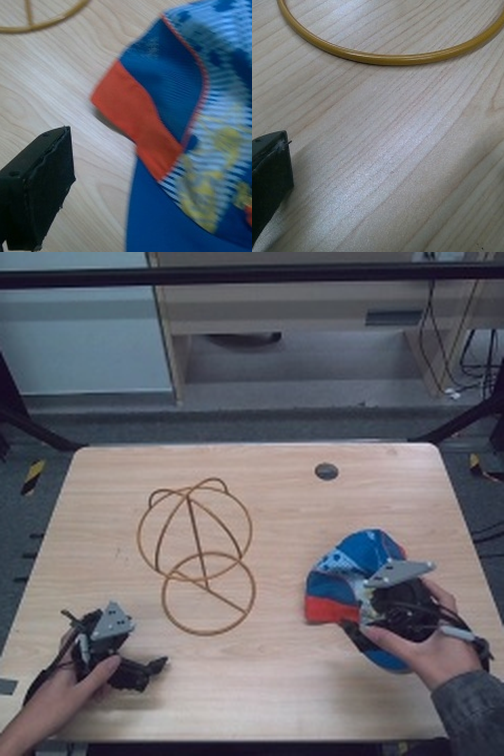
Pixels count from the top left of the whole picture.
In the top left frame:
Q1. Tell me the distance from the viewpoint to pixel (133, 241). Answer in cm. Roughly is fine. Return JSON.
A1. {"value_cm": 16}

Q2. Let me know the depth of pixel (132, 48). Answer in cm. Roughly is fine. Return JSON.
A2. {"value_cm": 17}

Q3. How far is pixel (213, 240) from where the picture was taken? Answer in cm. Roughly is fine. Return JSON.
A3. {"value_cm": 13}

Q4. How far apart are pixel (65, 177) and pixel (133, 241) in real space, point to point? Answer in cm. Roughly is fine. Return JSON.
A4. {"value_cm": 9}

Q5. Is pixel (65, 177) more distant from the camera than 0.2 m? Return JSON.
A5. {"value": false}

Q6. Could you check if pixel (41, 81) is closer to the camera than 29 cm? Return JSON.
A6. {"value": true}

